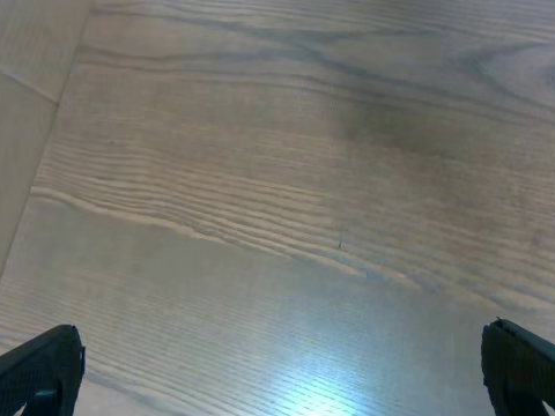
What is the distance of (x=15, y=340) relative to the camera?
0.483 m

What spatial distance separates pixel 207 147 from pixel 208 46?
5.50 inches

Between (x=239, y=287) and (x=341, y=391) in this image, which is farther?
(x=239, y=287)

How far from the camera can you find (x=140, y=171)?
485 millimetres

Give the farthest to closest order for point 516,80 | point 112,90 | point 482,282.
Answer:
point 112,90 > point 516,80 > point 482,282

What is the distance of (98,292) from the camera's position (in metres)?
0.467

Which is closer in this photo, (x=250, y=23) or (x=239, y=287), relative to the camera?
(x=239, y=287)

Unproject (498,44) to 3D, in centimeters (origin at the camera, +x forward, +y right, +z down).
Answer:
(40.4, 24.7, -18.3)

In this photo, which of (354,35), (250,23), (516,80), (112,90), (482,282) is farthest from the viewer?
(112,90)

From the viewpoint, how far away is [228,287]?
0.429 meters

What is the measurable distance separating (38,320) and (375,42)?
0.537 meters

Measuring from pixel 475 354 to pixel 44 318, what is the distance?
0.500m

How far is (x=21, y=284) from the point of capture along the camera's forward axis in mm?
496

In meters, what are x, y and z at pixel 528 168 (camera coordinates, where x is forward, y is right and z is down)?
(0.374, 0.261, -0.041)

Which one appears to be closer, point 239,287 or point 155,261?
point 239,287

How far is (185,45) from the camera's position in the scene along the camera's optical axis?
50.5cm

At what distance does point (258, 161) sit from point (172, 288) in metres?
0.180

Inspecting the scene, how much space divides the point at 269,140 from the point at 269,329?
21.7cm

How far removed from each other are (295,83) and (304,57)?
0.119 ft

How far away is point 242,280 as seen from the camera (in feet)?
1.398

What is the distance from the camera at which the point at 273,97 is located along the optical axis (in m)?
0.459

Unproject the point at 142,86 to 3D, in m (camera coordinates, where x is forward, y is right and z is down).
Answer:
(0.509, -0.179, -0.163)

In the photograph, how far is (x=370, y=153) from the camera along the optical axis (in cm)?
41.8
